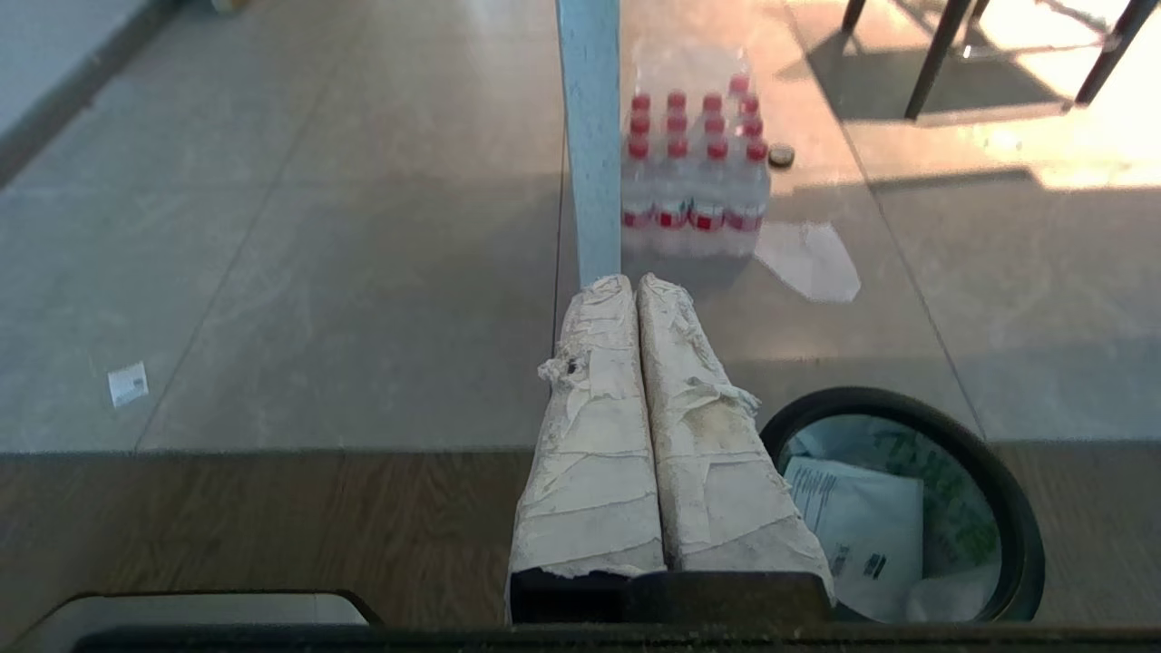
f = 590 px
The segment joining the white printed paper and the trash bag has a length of 8.7 centimetres.
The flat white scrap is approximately 16.8 centimetres in width.
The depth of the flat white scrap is 104.5 centimetres.
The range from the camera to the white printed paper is 55.6 centimetres.
